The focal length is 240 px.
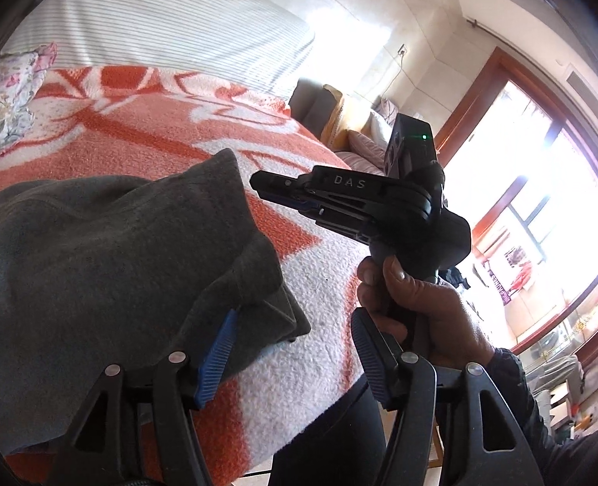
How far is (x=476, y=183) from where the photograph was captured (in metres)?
1.77

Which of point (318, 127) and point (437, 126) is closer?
point (318, 127)

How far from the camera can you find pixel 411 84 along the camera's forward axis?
1.57 metres

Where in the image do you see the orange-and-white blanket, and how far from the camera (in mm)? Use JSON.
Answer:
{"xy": [329, 267], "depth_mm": 330}

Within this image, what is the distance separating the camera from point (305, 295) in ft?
0.91

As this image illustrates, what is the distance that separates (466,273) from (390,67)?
1.49 meters

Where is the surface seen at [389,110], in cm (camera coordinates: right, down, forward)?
(71.4, -104.3, 156.7)

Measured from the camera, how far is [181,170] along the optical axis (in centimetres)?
29.9

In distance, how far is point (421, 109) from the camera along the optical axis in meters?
1.68

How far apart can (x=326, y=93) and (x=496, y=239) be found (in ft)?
9.65

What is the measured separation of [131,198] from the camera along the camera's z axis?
15.7 cm

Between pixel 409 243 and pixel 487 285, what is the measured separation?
5.770ft

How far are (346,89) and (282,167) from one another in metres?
1.20

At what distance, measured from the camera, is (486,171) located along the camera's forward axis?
166.2 centimetres

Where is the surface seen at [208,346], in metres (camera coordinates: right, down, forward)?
(-0.034, 0.039, 0.079)

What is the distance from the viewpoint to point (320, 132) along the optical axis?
114.3 centimetres

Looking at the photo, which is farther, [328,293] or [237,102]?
[237,102]

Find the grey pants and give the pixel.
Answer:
(105, 260)

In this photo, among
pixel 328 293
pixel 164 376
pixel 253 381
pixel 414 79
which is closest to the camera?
pixel 164 376
